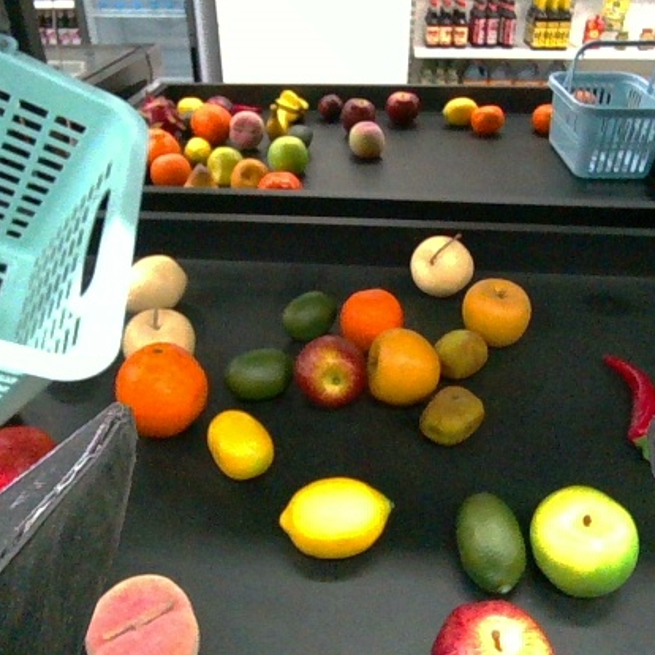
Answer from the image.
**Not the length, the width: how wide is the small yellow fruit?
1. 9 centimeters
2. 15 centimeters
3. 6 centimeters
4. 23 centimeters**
3

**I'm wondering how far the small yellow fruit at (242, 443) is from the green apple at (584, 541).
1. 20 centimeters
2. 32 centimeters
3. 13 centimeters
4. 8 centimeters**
2

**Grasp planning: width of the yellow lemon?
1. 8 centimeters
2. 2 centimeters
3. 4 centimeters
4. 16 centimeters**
1

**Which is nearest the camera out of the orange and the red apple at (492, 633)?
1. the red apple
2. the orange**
1

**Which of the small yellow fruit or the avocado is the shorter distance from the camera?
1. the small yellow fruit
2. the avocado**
2

